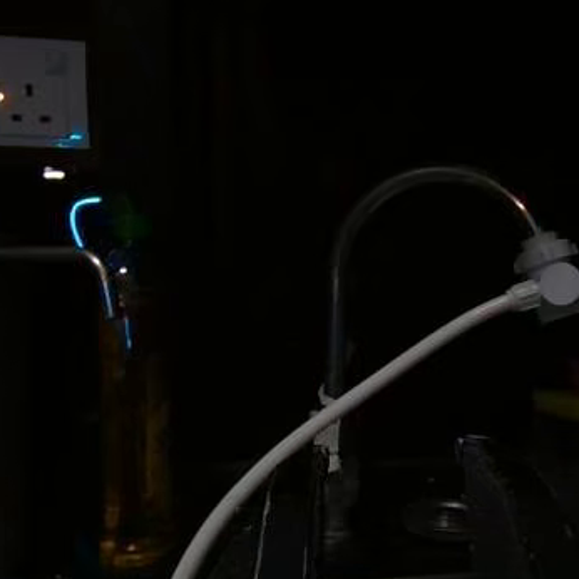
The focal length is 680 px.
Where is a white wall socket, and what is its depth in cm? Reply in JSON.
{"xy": [29, 79], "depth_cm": 52.2}
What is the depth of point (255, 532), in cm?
8.2
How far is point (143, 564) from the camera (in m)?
0.52
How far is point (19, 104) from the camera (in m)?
0.52
